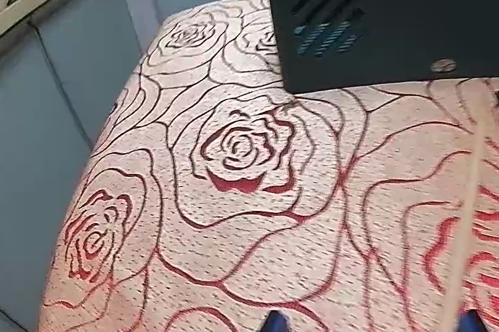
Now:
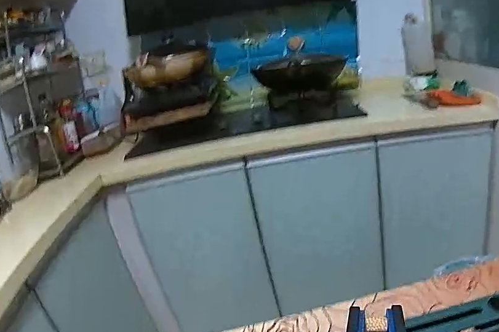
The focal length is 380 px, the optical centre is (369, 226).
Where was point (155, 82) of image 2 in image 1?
out of view
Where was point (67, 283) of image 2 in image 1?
[73, 32]
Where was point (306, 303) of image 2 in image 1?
hidden
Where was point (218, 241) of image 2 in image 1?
hidden
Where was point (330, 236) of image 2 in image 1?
hidden
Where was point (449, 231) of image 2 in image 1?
hidden
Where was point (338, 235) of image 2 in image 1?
hidden
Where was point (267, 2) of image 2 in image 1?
out of view
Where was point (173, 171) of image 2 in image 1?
out of view
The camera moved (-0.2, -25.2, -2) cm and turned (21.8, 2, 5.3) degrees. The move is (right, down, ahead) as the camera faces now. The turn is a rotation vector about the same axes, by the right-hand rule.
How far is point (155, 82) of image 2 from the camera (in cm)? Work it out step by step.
Match in image 1: out of view, so can't triangulate
Depth ≈ 95.3 cm
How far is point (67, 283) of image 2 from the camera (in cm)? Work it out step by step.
Match in image 1: (73, 32)
Lens distortion: too large to triangulate
Depth ≈ 63.5 cm
